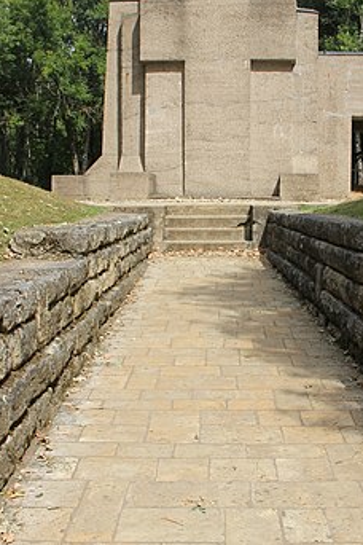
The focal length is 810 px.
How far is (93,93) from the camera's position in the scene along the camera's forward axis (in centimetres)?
3811

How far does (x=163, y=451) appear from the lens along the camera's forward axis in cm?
487

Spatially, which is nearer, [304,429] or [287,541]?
[287,541]

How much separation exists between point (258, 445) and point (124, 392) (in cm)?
157

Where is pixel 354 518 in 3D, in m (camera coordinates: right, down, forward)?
(0.82, 1.16, 3.84)

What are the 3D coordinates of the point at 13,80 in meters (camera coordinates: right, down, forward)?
(-8.23, -9.41, 39.70)

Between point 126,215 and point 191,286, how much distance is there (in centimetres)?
177

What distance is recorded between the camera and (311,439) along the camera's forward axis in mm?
5054

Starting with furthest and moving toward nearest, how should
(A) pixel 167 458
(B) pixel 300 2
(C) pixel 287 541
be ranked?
(B) pixel 300 2, (A) pixel 167 458, (C) pixel 287 541

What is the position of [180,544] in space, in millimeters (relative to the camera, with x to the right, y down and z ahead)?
(-2, 1198, 3621)

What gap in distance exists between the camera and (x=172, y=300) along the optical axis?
1060 centimetres

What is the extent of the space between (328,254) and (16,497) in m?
5.13

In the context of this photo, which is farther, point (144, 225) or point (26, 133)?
point (26, 133)

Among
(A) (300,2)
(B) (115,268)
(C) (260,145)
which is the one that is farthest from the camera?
(A) (300,2)

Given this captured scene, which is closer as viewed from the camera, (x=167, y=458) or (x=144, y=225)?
(x=167, y=458)

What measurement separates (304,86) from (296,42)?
4.34 feet

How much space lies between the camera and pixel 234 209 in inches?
697

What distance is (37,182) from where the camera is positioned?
45377mm

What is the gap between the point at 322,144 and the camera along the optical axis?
24.7 metres

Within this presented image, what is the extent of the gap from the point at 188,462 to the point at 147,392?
159 centimetres

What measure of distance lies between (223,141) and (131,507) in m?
19.6

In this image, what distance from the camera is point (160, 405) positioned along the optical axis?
588 cm

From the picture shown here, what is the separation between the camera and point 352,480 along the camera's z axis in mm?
4337
